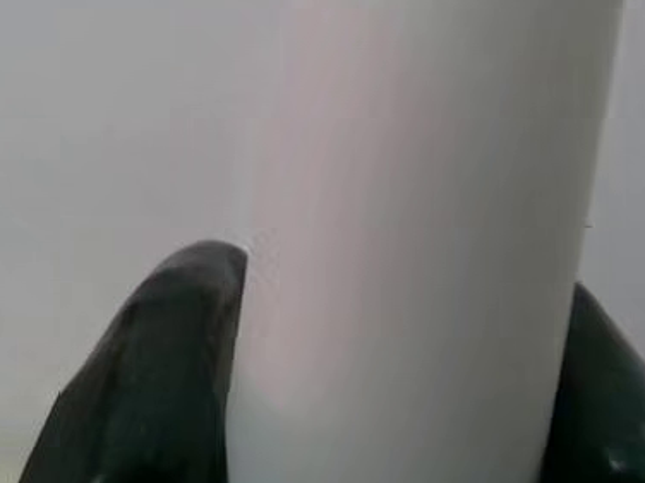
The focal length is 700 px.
- pixel (186, 293) camera distance: 6.9 cm
- pixel (155, 312) z-depth: 6.8 cm
- camera range to pixel (313, 302): 5.6 cm
- pixel (217, 276) camera range: 7.0 cm
- sensor-to-pixel (265, 470) distance: 5.9 cm
- pixel (180, 391) to pixel (155, 312) dist: 1.0 cm
- pixel (259, 449) camera distance: 5.9 cm
